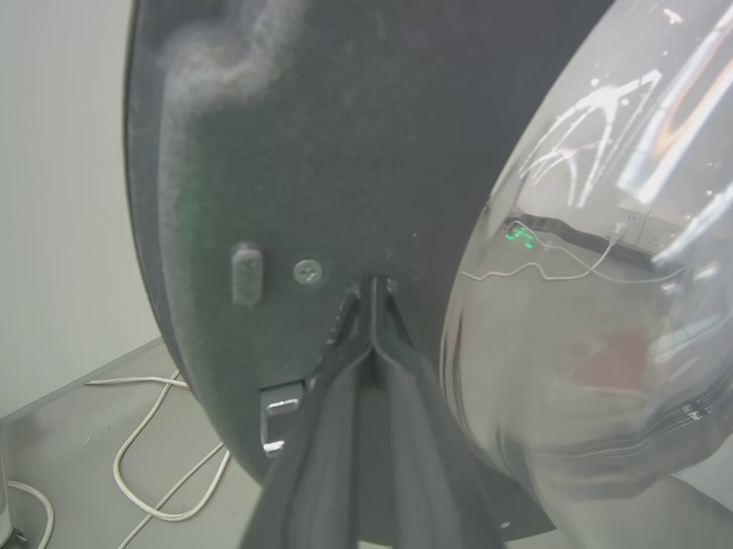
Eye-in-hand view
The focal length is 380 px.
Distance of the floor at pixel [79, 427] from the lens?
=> ~72.9 cm
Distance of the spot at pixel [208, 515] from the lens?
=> ~57.6 cm
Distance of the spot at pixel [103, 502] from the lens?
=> ~60.9 cm
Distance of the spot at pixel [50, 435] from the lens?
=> ~71.9 cm
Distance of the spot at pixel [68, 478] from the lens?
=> ~64.8 cm
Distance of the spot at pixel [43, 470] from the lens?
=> ~66.1 cm
